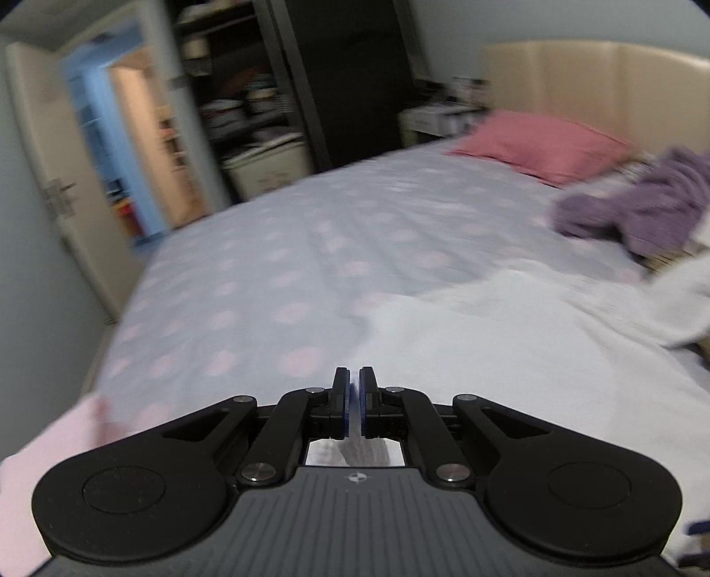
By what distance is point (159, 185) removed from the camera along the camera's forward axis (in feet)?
10.023

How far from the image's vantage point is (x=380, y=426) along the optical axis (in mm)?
96

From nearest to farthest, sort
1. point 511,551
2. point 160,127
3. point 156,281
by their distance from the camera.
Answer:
point 511,551 → point 156,281 → point 160,127

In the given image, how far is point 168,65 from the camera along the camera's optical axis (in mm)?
1557

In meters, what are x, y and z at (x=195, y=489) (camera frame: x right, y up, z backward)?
(-0.033, -0.039, -0.053)

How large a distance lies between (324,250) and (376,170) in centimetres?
68.4

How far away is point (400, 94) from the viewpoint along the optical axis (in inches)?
86.30

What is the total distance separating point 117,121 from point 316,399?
3.782 meters

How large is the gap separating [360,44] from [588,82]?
169.9 cm

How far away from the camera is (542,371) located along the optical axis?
0.412 metres

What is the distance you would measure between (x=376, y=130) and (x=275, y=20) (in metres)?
1.172

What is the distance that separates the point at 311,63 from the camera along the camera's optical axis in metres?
1.923

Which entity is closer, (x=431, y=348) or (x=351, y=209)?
(x=431, y=348)

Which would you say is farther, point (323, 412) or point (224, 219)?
point (224, 219)

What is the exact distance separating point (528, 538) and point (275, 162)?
2.612 metres

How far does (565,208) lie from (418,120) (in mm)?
1585

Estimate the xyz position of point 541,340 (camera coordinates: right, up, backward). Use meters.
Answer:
(0.284, -0.065, -0.456)

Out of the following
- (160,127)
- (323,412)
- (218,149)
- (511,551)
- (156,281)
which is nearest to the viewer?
(511,551)

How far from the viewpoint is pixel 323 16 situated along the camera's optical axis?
173.0cm

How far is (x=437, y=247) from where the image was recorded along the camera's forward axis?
752 millimetres

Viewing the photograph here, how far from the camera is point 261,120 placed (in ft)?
7.141

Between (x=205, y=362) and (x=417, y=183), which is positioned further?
(x=417, y=183)

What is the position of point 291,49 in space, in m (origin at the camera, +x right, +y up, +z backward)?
(-0.473, 1.764, -1.825)
